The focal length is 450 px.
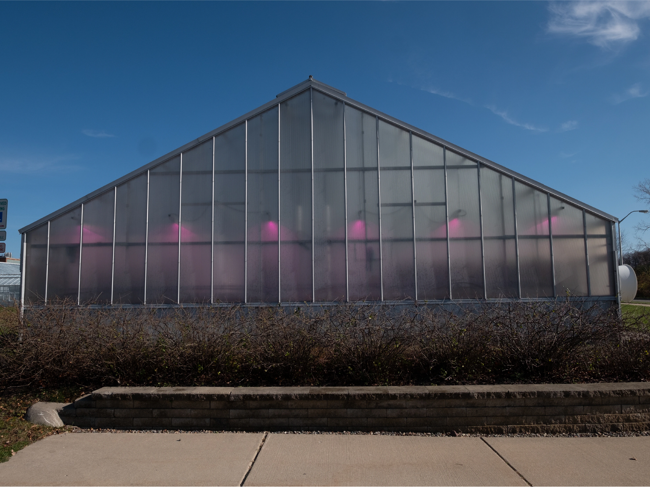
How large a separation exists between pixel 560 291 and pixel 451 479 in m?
8.61

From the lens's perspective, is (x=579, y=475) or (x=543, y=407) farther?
(x=543, y=407)

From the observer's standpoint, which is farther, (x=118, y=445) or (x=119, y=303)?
(x=119, y=303)

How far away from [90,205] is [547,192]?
11.5 meters

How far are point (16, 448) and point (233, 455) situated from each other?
92.6 inches

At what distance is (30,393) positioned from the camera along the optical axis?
6.24m

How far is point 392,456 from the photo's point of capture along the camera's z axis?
448cm

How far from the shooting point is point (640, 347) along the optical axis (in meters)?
6.27

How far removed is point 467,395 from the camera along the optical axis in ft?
17.0

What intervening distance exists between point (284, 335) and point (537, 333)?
3.48 meters

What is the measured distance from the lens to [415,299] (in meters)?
11.0

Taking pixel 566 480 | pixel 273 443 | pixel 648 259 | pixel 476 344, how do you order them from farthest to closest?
pixel 648 259 → pixel 476 344 → pixel 273 443 → pixel 566 480

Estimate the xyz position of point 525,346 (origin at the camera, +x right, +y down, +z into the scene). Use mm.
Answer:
(2703, 1390, 6128)

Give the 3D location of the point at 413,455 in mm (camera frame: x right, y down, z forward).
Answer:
(872, 2102, 4485)

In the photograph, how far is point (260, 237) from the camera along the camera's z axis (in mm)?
11429

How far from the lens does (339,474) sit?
4.07 meters

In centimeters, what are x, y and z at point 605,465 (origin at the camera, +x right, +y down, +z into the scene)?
(263, 209, 426)

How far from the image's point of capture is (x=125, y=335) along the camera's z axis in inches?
254

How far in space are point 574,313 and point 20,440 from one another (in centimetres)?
755

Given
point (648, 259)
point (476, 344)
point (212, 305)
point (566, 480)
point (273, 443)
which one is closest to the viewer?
point (566, 480)

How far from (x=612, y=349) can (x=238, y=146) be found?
30.5 ft

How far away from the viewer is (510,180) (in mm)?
11423

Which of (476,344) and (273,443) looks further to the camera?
(476,344)
